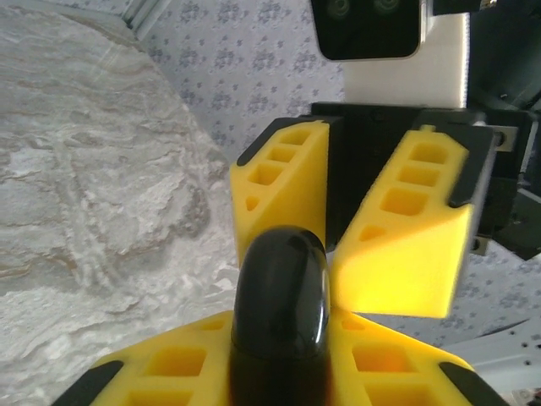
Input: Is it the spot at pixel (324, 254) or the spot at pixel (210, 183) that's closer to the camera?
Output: the spot at pixel (324, 254)
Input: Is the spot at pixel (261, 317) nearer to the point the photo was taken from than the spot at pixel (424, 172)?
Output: yes
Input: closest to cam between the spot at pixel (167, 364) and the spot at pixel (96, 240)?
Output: the spot at pixel (167, 364)
